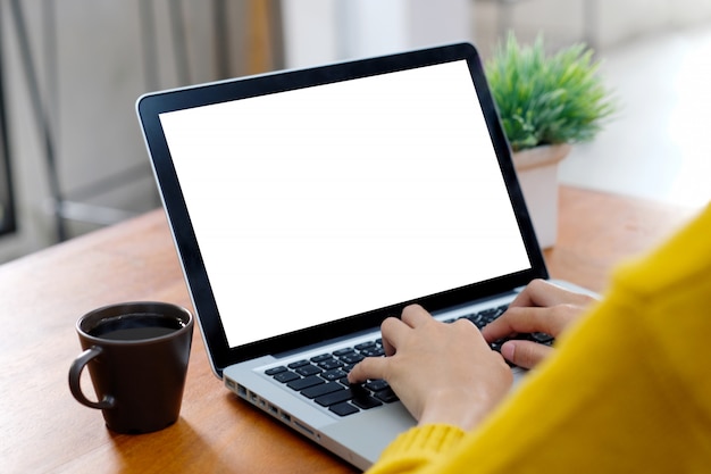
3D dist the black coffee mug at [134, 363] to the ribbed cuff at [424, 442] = 22.3 cm
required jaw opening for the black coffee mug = 8.8 cm
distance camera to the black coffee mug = 95.1 cm
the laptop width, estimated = 31.6 cm
